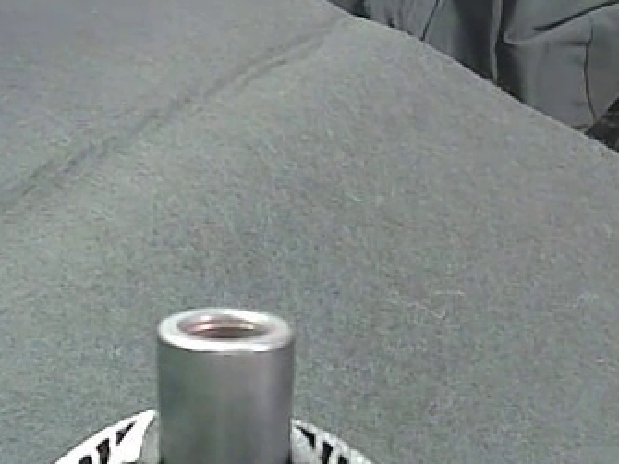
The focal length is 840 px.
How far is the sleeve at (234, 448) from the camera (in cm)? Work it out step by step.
Physical size ≈ 1.9 cm
Endpoints: (159, 447), (291, 450)
Apparent size = √((291 − 159)² + (450 − 447)²) = 132 px
Distance from the camera = focal length × physical size ÷ apparent size = 840 × 1.9 ÷ 132 = 12.1 cm
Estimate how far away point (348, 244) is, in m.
0.348
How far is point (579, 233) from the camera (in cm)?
37.7
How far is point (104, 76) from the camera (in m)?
0.402
